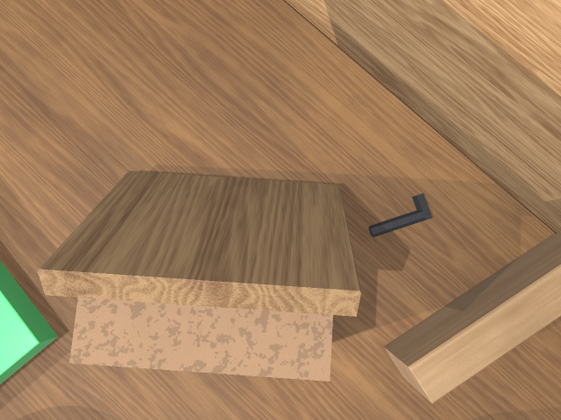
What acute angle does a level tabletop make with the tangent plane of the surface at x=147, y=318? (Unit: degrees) 0
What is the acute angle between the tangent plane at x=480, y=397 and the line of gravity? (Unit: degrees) 90
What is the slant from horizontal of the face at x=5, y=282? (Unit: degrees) 90
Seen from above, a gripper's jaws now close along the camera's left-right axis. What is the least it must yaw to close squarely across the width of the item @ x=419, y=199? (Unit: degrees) 72
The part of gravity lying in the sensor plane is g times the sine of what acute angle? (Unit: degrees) 8
